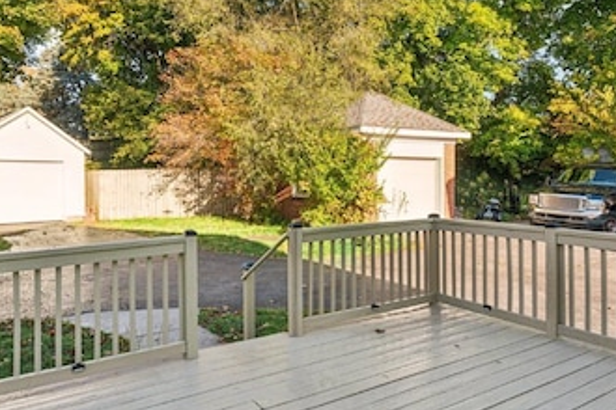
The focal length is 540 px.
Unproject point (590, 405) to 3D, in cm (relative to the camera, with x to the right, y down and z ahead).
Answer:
(156, 110, 307)

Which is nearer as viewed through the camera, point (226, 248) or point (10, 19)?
point (226, 248)

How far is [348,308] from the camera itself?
4.65 metres

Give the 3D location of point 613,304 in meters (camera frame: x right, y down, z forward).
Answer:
(3.27, 1.06, 5.94)

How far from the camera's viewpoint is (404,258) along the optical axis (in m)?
5.20

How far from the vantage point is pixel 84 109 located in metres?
20.5

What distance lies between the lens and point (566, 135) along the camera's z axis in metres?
16.0

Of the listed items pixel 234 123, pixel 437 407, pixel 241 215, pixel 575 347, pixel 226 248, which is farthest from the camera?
pixel 241 215

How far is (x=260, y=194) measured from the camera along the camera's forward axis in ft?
44.3

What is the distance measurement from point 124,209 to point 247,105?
217 inches

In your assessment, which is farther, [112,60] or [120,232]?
[112,60]

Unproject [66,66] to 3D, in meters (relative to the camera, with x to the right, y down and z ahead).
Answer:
(-10.08, -5.81, 22.15)

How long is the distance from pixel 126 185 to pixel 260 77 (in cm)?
606

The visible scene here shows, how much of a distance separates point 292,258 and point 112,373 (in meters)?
1.48

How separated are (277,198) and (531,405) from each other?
1054 centimetres

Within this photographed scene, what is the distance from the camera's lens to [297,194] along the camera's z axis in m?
12.6

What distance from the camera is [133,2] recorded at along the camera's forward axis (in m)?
18.4

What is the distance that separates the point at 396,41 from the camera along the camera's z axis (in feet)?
52.5

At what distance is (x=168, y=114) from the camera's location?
15330mm

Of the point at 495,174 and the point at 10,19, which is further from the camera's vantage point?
the point at 495,174

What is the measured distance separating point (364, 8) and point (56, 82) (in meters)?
15.5

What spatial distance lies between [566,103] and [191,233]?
13643 millimetres

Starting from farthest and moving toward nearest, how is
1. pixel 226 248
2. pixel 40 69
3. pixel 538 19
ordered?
1. pixel 40 69
2. pixel 538 19
3. pixel 226 248
